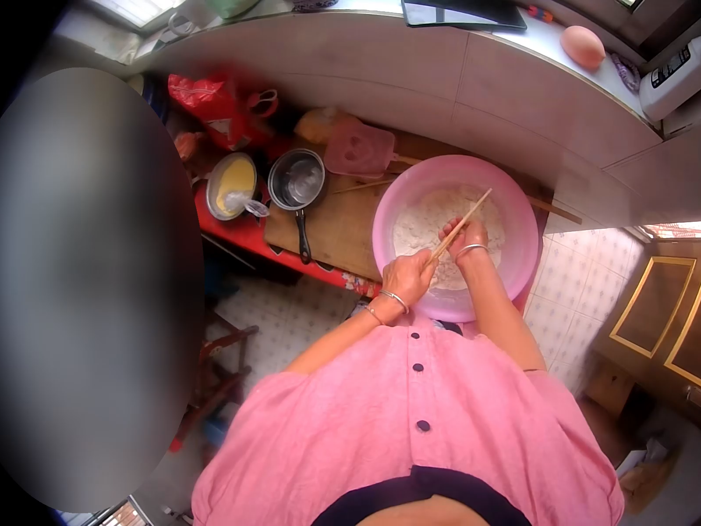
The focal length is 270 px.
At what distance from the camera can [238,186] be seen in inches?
31.42

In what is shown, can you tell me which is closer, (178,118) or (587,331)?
(178,118)

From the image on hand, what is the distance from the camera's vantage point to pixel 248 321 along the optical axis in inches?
64.70

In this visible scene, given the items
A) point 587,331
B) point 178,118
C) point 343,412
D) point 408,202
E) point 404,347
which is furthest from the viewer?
point 587,331

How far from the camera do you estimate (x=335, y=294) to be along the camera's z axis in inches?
57.28

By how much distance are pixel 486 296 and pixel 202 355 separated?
132.5cm

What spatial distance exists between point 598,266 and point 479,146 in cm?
128.0

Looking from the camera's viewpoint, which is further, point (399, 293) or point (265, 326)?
point (265, 326)

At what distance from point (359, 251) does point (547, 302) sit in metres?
1.158

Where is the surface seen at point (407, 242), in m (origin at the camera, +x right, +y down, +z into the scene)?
(0.128, -0.046, 0.597)

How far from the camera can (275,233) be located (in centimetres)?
75.7

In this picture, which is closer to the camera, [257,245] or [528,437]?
[528,437]

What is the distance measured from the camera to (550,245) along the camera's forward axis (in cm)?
114.0

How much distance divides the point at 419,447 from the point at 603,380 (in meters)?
1.787

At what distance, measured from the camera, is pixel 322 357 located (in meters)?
0.373

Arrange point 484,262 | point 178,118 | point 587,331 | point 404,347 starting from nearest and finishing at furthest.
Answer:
point 404,347 → point 484,262 → point 178,118 → point 587,331

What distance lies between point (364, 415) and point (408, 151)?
0.610 m

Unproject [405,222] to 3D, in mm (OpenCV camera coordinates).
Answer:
(121, -91, 591)

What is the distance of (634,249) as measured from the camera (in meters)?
0.995

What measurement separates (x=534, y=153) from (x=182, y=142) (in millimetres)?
992

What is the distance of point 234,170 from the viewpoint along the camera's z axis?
785mm

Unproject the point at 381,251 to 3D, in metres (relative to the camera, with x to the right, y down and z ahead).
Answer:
(0.062, -0.022, 0.533)

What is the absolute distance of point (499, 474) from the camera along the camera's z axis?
0.132 meters
